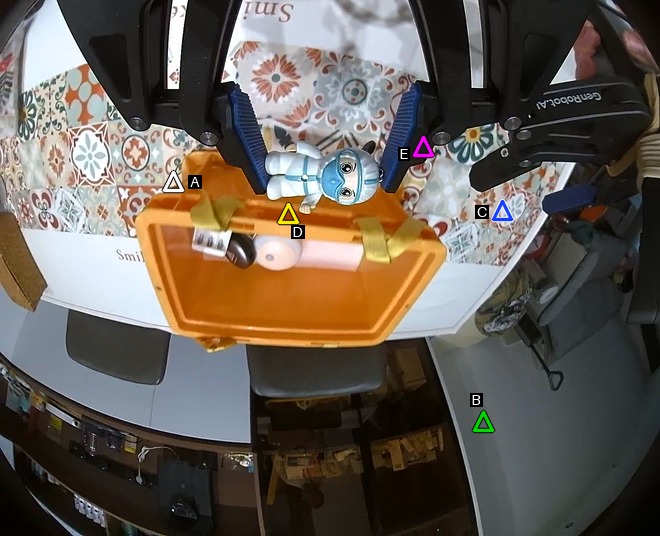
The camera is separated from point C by 0.399 metres.
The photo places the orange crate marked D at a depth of 0.212 metres.
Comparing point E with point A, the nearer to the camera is point E.
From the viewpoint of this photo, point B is 1.100 metres away.
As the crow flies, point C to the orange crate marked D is 0.417 metres.
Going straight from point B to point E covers 1.781 metres.
